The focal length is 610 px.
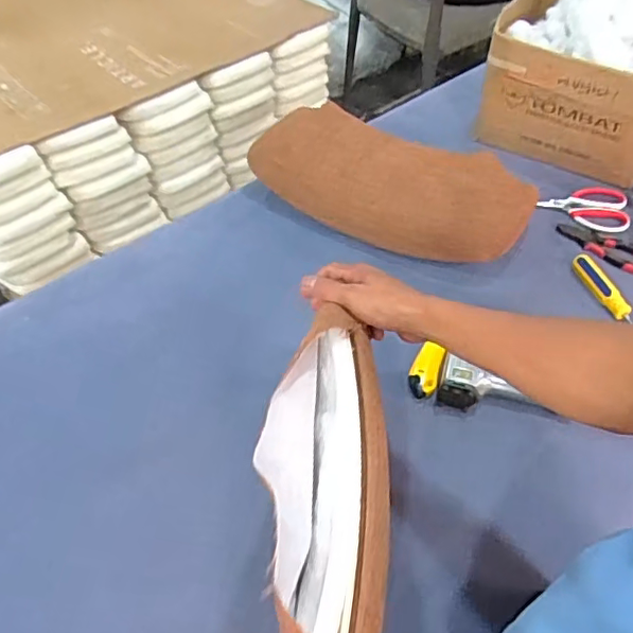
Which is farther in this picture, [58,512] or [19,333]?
[19,333]

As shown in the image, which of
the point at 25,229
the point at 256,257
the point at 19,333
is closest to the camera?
the point at 19,333

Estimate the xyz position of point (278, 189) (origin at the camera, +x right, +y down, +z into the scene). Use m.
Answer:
(-0.056, -0.200, 0.989)

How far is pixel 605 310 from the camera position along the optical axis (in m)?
0.807

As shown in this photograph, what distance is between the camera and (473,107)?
1182mm

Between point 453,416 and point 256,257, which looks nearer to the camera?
point 453,416

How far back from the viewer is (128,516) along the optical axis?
64.4 cm

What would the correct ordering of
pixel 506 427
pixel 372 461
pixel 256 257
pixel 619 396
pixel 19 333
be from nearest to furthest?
pixel 619 396 → pixel 372 461 → pixel 506 427 → pixel 19 333 → pixel 256 257

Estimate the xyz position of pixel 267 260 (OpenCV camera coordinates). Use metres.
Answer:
(-0.068, -0.081, 0.922)

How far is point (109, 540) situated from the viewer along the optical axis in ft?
2.056

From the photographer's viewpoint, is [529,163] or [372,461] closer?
[372,461]

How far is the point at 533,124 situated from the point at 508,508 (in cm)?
65.4

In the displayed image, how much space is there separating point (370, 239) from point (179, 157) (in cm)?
104.6

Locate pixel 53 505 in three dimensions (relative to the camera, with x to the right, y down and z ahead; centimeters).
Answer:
(-26.6, 19.5, 64.9)

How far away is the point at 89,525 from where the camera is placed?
63.5 cm

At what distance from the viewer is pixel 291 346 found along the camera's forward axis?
796 millimetres

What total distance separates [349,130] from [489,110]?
0.247 metres

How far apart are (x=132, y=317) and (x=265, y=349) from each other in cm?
18.1

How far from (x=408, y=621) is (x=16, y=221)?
1392mm

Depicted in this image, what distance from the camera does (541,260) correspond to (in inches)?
34.13

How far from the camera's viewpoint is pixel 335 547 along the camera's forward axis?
1.428ft

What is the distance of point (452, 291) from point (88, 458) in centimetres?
50.7

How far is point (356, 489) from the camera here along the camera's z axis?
1.530 feet
